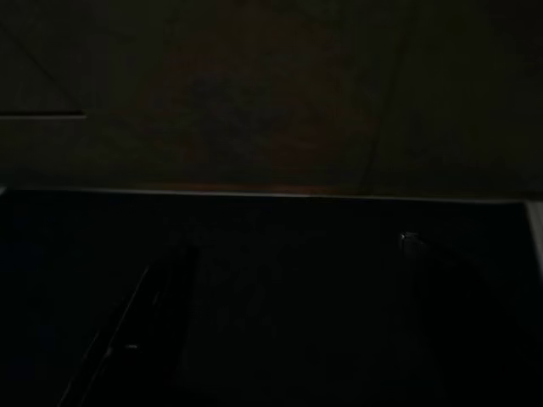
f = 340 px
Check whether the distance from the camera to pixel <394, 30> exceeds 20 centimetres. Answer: Yes
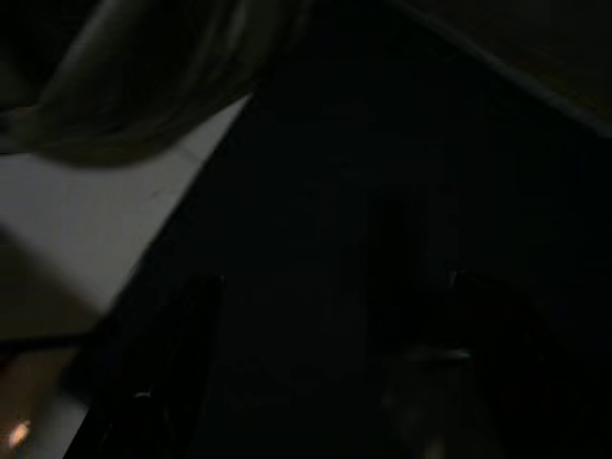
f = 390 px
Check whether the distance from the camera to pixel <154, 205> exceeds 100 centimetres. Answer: No
